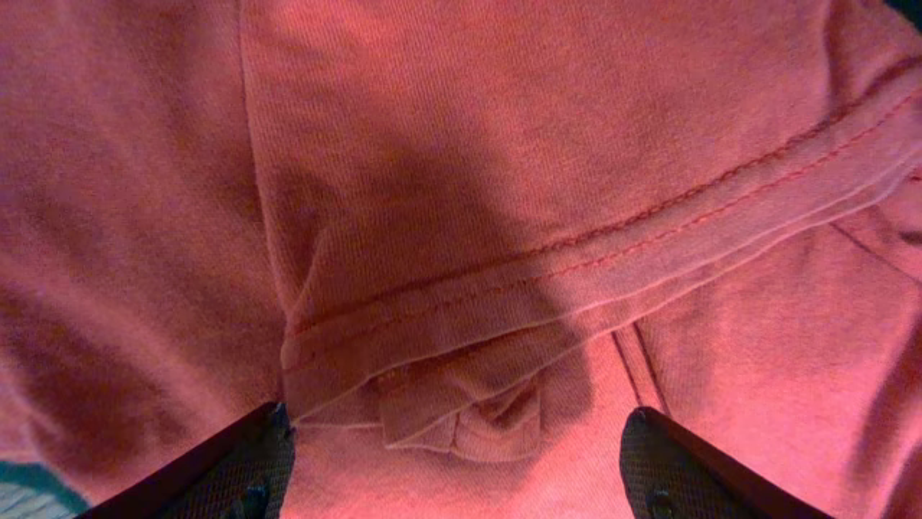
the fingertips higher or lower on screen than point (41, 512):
higher
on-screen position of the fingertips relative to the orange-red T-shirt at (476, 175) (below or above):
below
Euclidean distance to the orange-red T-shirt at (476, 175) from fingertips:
5.3 cm
